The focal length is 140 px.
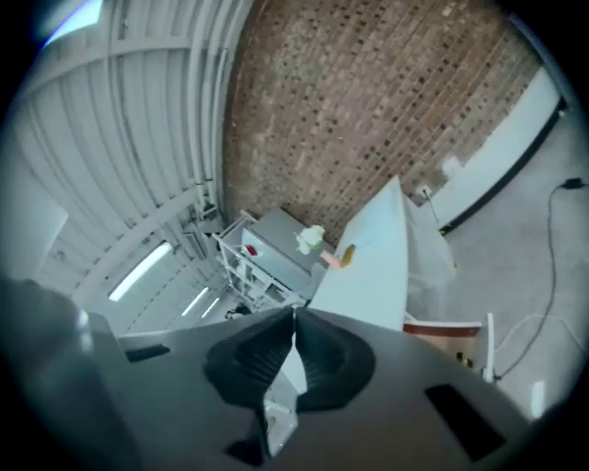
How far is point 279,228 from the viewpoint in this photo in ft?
5.016

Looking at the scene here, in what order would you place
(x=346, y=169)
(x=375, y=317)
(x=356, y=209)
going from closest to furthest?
(x=375, y=317)
(x=346, y=169)
(x=356, y=209)

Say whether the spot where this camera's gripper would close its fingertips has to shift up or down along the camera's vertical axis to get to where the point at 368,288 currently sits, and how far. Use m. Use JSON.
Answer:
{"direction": "down", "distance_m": 0.122}

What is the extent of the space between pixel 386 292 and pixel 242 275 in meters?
2.460

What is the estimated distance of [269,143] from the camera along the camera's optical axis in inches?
49.97

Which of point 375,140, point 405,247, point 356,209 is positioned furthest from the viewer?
point 356,209

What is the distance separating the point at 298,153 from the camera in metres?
1.216

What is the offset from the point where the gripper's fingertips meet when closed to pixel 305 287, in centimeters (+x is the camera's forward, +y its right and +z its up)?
(142.0, 12.1, -50.2)

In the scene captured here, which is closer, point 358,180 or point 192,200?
point 358,180

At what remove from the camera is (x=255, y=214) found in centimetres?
216.2

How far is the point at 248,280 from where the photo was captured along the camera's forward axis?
252.4 centimetres

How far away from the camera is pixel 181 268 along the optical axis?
2.872 m

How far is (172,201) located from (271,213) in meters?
1.628

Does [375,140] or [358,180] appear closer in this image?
[375,140]

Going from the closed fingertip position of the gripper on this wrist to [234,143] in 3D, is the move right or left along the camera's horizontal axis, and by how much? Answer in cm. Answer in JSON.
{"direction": "left", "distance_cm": 74.4}

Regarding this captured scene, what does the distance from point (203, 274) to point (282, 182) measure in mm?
4308

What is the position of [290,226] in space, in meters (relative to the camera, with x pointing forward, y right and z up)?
(1.612, -0.054, 0.137)

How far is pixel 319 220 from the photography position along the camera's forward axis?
1626mm

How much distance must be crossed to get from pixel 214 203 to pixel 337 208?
197.8 centimetres

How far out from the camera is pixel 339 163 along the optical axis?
3.634 ft

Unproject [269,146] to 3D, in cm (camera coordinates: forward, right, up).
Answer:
(129.7, -27.1, 96.7)

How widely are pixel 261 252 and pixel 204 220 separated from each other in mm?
1573

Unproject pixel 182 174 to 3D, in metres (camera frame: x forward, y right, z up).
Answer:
(1.640, -1.678, 0.962)

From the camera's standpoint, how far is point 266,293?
8.206 ft

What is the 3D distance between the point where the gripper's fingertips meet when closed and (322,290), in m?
0.776

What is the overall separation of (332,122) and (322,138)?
0.514 ft

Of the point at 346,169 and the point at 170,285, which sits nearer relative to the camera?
the point at 346,169
